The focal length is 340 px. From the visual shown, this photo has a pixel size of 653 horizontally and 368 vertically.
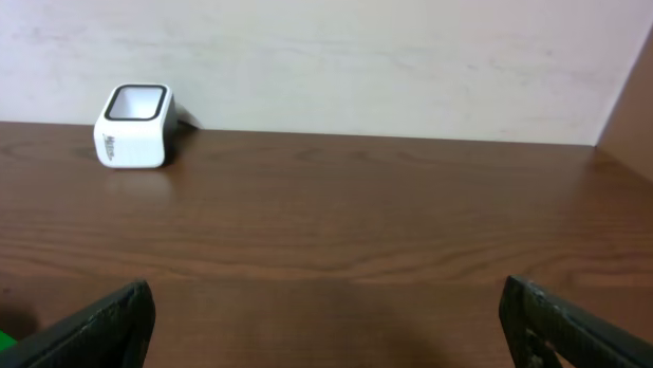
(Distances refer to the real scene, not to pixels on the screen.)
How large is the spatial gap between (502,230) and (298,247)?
0.242 metres

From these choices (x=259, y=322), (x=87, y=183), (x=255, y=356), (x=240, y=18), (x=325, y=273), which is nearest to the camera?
(x=255, y=356)

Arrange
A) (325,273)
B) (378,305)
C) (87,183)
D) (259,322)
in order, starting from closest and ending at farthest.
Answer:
(259,322), (378,305), (325,273), (87,183)

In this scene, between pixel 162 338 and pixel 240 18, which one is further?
pixel 240 18

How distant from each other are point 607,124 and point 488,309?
530 mm

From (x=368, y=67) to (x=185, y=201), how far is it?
0.350m

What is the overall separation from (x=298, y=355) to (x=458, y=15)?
1.700ft

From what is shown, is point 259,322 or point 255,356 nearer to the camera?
point 255,356

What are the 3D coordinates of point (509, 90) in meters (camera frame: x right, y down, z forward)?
(0.312, -0.159, 0.585)

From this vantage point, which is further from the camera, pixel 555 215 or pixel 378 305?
pixel 555 215

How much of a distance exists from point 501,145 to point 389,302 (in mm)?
450

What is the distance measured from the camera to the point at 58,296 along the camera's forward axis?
283 millimetres

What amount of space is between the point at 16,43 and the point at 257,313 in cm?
58.2

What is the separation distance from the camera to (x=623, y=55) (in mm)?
563

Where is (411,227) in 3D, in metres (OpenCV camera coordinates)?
(0.098, 0.051, 0.398)

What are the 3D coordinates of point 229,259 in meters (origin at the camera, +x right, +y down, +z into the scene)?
(-0.095, 0.074, 0.336)

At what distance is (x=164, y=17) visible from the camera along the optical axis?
1.666 ft

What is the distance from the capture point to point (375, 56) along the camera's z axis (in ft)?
1.800

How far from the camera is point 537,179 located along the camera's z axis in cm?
52.3

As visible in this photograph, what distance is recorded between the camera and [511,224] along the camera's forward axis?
16.47 inches

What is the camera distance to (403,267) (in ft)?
1.124

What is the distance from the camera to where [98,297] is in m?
0.286

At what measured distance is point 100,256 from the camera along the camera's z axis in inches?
12.86
